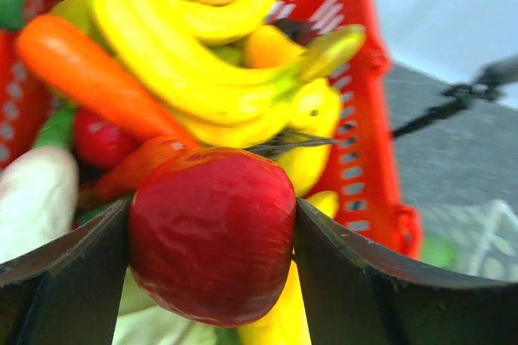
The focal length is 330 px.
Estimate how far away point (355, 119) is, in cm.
31.0
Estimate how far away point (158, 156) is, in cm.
22.3
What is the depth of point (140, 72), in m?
0.23
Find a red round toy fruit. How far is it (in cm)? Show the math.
Pixel: (211, 217)
Edges: (202, 321), (218, 148)
Apparent size = √((218 − 202)² + (321 − 148)²) = 174 px
Actual size ≈ 6.7 cm
Distance from the camera = focal length × actual size / apparent size = 330 × 6.7 / 174 = 12.7 cm
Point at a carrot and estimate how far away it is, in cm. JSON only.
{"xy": [65, 58], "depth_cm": 20.9}
